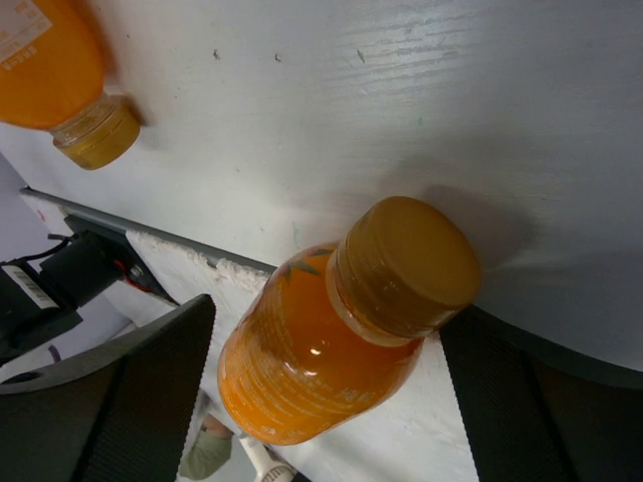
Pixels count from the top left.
The orange bottle seen at (327, 343) lies roughly 3.3 centimeters from the fingertips.
In this image, the depth of the gold cap seen at (409, 271) is roughly 10.1 centimeters.
For the fingers to line up with the gold cap seen at (409, 271), the hand should shift 2.2 centimeters to the right.
